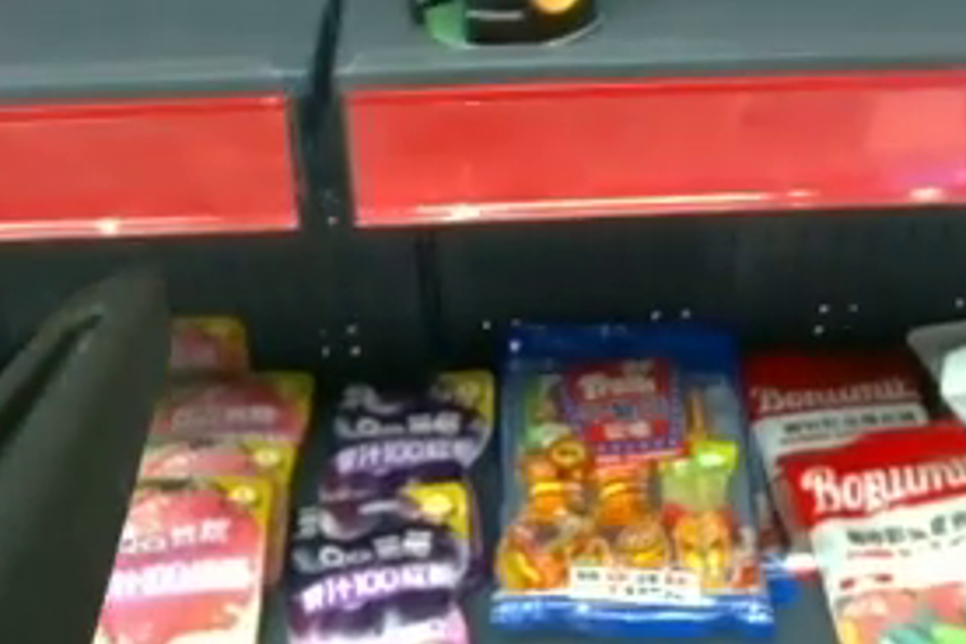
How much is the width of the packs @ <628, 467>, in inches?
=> Probably around 5.8in.
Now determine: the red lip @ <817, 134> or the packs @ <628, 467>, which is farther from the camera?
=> I'd go with the packs.
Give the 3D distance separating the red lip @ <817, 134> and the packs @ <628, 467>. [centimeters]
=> approx 39.3cm
